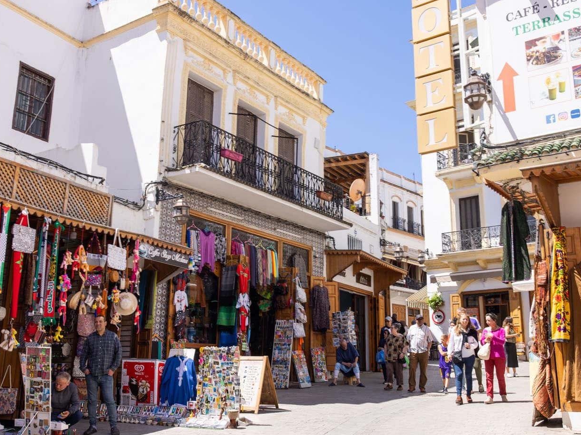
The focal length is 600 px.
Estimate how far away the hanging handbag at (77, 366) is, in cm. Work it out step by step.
Endpoints: (76, 356), (75, 378)
Physical size ≈ 37.7 cm
Size in the image = √((76 − 75)² + (378 − 356)²) = 22 px
Distance = focal length × physical size / size in the image = 600 × 37.7 / 22 = 1028.2 cm
